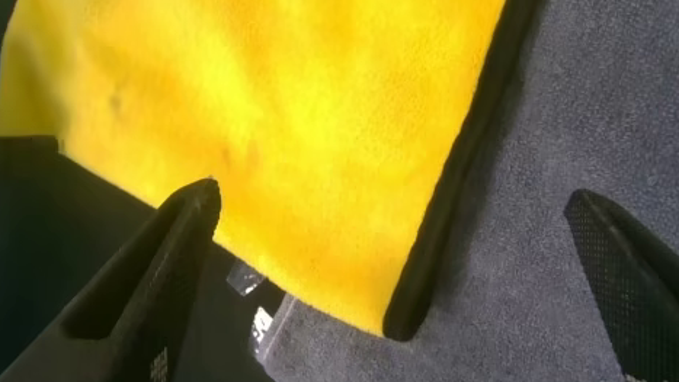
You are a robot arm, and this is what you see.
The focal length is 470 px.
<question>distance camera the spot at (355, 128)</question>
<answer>Its depth is about 0.193 m.</answer>
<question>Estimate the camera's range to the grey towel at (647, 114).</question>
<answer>The depth is 0.155 m.</answer>
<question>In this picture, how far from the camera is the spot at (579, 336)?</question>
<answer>Close to 0.164 m.</answer>
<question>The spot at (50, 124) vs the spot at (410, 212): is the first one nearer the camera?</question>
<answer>no</answer>
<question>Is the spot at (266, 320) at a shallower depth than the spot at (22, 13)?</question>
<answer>yes</answer>
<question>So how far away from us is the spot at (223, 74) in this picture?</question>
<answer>The spot at (223, 74) sits about 0.224 m away.</answer>
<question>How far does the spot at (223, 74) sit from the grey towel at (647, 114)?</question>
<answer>About 0.173 m, straight-line.</answer>
